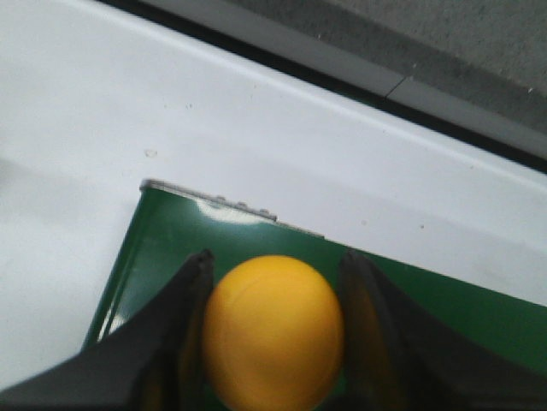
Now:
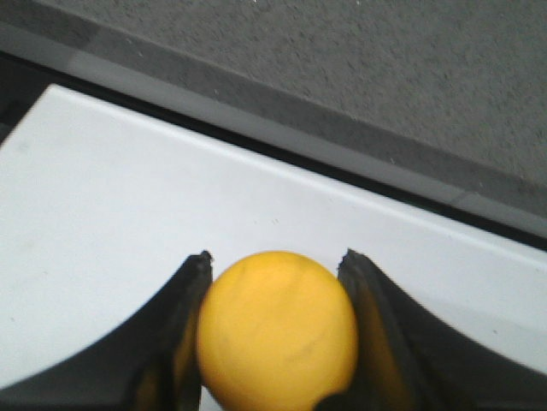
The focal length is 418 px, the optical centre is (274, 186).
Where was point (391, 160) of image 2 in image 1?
[317, 37]
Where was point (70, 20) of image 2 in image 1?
out of view
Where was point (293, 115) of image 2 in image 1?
out of view
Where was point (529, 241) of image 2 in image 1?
[464, 137]
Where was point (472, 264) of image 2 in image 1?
[402, 158]
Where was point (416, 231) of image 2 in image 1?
[346, 123]
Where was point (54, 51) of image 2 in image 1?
out of view
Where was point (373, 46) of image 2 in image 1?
out of view
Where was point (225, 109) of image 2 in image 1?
out of view
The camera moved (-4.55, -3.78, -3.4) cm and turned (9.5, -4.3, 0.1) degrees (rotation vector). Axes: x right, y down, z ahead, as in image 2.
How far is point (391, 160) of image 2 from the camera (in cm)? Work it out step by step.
Match in image 1: (317, 37)
Lens distortion: small
With the camera's turn undone = (317, 37) rotated by (-9.5, 4.3, -0.1) degrees = (346, 110)
Parallax in y = 110 - 160 = -50 px
Pixels from centre = 110 - 186 = -76 px
Depth = (focal length × move down - pixels from centre × move ahead) / parallax = (418 × (-3.78) - (-76) × (-3.4)) / (-50) = (-1580.04 - 258.4) / (-50) = -1838.44 / (-50) = 36.8 cm
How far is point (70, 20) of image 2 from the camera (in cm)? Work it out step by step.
Match in image 1: out of view, so can't triangulate
Estimated depth ≈ 33.5 cm
